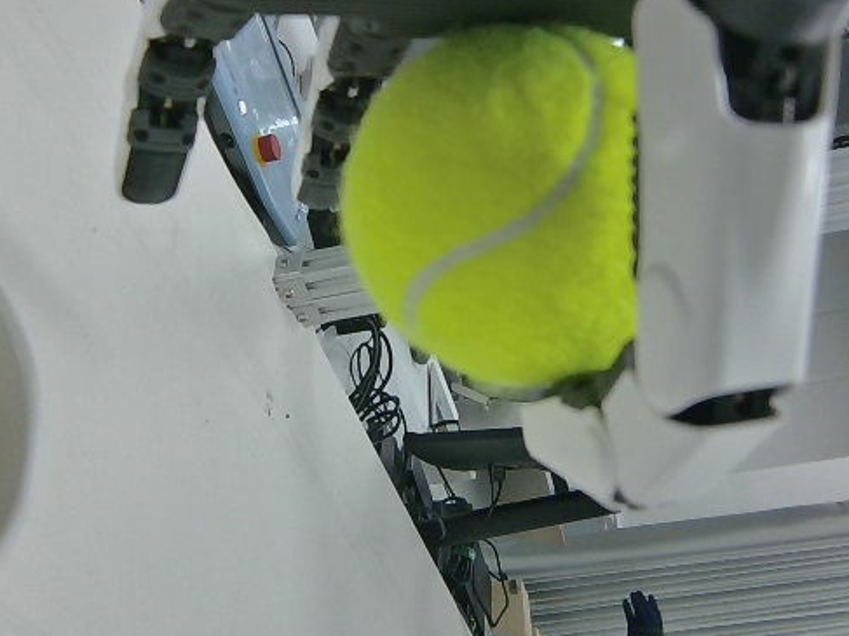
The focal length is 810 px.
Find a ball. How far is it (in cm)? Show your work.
Location: (490, 173)
Edge pixels: (488, 27), (488, 384)
Apparent size = 384 − 27 = 357 px
Real size ≈ 4.8 cm
Depth = focal length × real size / apparent size = 810 × 4.8 / 357 = 10.9 cm
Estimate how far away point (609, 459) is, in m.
0.103
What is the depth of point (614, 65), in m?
0.105
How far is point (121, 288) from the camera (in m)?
0.452
